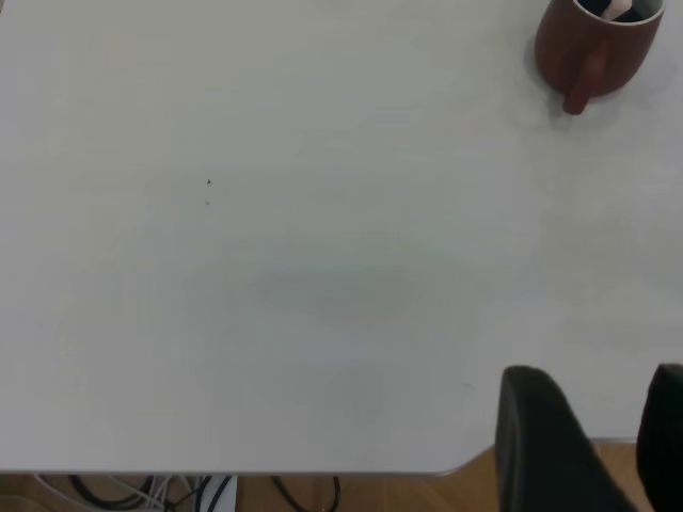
Prompt: Would point x=96, y=458 be farther from the viewpoint than the cup at x=596, y=48? (yes/no)
Response: no

Prompt: How far is point x=616, y=341 from where the picture was taken in centimetres? Tell me briefly.
Response: 48.1 cm or so.

Prompt: What is the depth value of point x=331, y=134 in centimetres? Tell me briefly.
Response: 55.6 cm, roughly.

